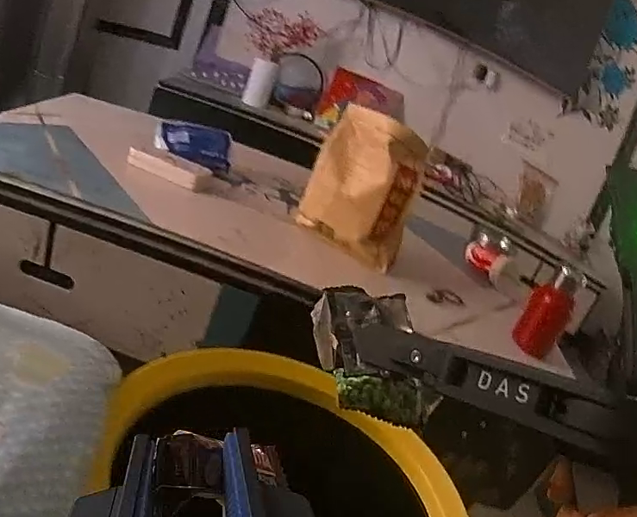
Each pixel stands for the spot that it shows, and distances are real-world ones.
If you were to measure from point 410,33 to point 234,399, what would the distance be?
2140mm

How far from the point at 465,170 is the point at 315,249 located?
158.2cm

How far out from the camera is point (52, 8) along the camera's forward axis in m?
1.896

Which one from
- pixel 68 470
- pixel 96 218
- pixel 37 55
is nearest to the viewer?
pixel 68 470

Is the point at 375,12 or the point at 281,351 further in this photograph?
the point at 375,12

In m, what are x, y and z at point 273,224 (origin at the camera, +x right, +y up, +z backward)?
(-0.080, 0.061, -0.960)

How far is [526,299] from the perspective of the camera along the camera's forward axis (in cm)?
124.5

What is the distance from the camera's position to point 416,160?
0.903 metres

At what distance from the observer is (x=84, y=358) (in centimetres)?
26.8

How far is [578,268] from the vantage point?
6.640 ft

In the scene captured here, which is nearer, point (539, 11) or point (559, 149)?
point (539, 11)

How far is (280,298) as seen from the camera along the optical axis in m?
0.793

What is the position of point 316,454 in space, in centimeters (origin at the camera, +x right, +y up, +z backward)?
(0.3, -16.3, -42.8)

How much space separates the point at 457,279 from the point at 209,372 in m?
0.837

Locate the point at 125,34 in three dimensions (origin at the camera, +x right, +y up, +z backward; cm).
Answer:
(-85.3, 109.9, -227.0)

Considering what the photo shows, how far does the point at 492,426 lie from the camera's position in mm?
880

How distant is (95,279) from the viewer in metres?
0.810

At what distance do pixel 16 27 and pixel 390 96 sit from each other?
1.642m

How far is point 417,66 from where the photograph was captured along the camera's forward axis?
2.220 metres

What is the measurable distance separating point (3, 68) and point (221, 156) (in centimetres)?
152.9

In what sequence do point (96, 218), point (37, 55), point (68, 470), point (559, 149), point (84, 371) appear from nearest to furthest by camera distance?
point (68, 470) < point (84, 371) < point (96, 218) < point (37, 55) < point (559, 149)

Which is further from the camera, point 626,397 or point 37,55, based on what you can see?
point 37,55

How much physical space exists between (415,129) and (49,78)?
5.306ft
